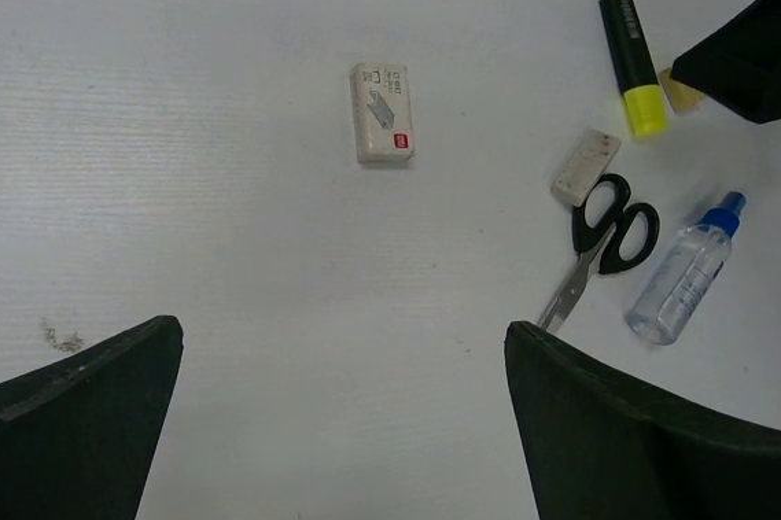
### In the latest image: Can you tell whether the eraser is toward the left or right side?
Right.

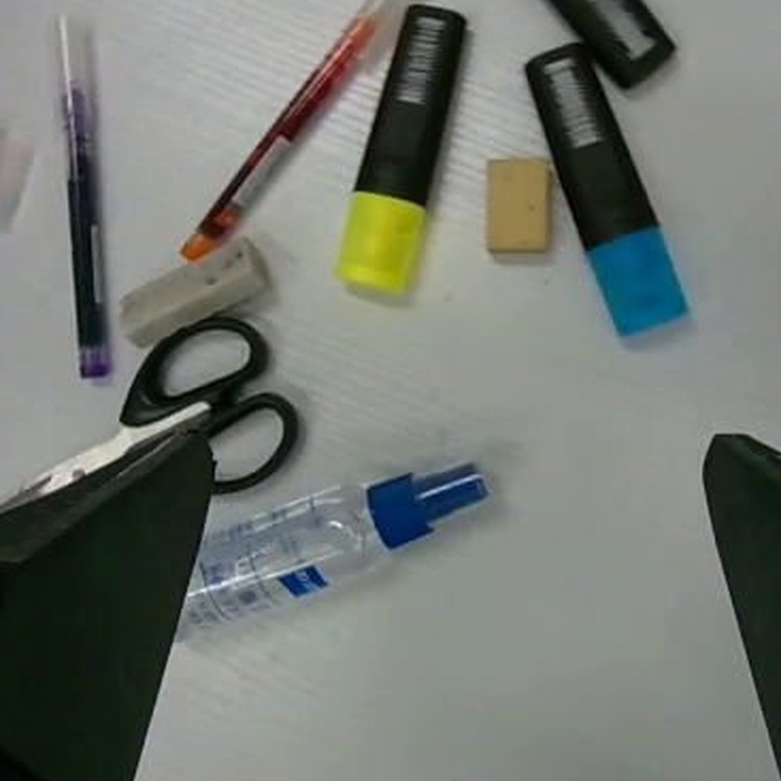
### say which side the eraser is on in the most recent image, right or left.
Left.

